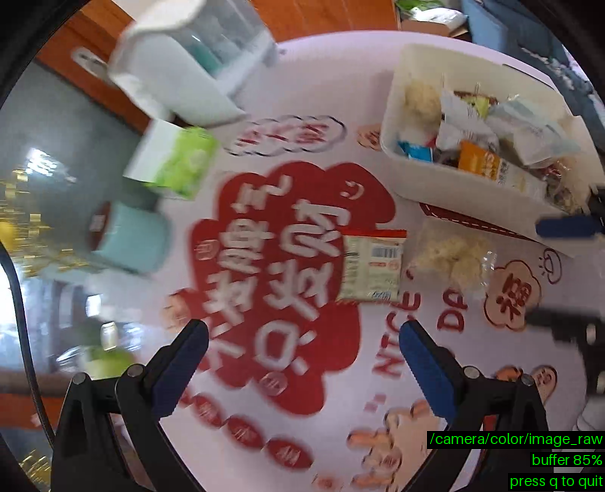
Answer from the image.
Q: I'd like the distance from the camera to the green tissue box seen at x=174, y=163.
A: 0.324 metres, roughly.
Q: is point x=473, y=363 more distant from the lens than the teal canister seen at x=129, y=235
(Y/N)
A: N
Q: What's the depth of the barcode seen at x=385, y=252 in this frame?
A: Maybe 0.226 metres.
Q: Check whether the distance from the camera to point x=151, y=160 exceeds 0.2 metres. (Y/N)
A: Y
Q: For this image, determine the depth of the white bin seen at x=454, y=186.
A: Estimated at 0.166 metres.
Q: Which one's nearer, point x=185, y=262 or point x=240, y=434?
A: Point x=240, y=434.
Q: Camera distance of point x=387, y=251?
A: The camera is 0.226 metres from point x=387, y=251.
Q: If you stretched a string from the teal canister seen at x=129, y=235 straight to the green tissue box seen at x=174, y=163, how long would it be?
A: ~0.139 metres
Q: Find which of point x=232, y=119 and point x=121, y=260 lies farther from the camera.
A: I'd go with point x=232, y=119.
